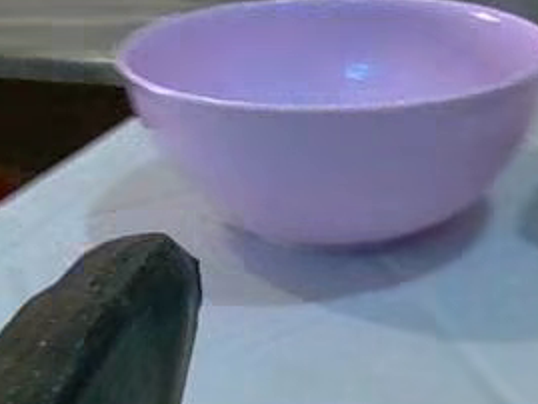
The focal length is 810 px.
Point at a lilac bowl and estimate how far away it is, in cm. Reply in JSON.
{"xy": [339, 121], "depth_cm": 21.3}
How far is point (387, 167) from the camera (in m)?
0.223
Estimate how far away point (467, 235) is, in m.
0.280
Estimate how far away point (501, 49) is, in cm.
30.7
